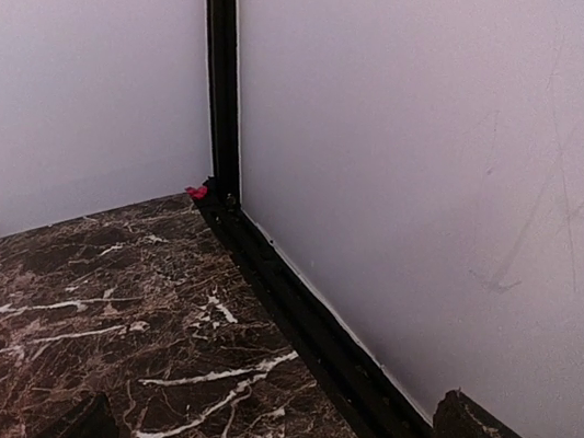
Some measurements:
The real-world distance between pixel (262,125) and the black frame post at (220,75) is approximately 0.096 m.
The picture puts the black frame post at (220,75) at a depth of 0.446 m.
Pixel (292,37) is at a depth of 0.327 m.
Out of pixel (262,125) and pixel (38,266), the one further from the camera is pixel (262,125).
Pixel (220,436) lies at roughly 0.204 m from the camera.
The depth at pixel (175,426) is 0.207 m.
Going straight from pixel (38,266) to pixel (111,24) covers 0.289 m.
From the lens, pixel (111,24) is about 0.368 m away.
